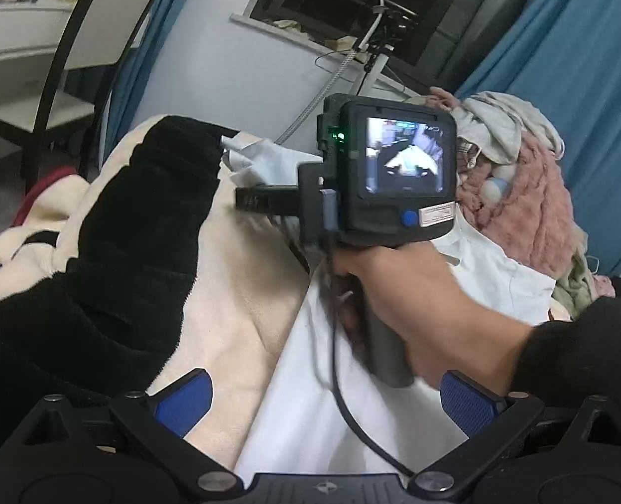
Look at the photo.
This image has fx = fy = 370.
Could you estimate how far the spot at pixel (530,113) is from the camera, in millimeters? About 1144mm from the camera.
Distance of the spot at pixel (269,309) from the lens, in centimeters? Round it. Around 28cm.
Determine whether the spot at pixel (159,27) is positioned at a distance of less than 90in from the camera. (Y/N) Y
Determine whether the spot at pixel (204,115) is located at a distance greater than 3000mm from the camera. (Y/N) N
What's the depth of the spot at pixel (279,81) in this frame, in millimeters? Roughly 1508mm from the viewpoint.
